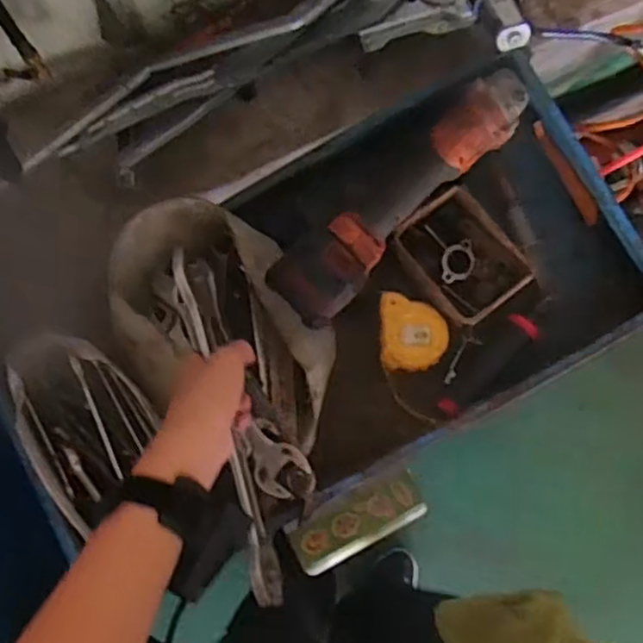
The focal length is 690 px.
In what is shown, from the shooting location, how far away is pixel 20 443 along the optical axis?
67.8 cm

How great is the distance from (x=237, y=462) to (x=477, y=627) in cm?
21.9

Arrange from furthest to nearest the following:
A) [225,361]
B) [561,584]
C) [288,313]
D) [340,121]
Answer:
[561,584] → [340,121] → [288,313] → [225,361]

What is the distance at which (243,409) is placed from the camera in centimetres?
57.5

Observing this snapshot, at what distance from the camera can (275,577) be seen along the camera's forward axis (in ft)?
1.862

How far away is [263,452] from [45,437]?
0.227m

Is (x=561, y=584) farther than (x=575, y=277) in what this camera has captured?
Yes

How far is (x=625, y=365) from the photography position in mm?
1624

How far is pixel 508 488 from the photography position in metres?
1.685

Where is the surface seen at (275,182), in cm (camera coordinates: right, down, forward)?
(-4.9, -14.8, 73.3)

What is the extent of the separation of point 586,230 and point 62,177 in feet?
1.946

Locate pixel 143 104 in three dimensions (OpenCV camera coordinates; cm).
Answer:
(-19.5, -23.8, 75.4)

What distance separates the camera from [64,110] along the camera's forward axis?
2.479 ft

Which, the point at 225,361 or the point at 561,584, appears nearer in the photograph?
the point at 225,361

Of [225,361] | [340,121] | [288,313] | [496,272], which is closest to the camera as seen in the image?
[225,361]

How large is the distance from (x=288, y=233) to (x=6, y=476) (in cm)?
37.4

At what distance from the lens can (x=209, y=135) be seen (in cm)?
78.8

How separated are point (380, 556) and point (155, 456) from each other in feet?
2.818

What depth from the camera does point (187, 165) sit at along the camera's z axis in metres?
0.776

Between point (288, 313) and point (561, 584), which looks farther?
point (561, 584)

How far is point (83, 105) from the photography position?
0.774 m

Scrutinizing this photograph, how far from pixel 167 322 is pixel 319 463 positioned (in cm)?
22.7

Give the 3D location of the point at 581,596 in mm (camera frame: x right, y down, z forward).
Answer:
(626, 664, 1657)
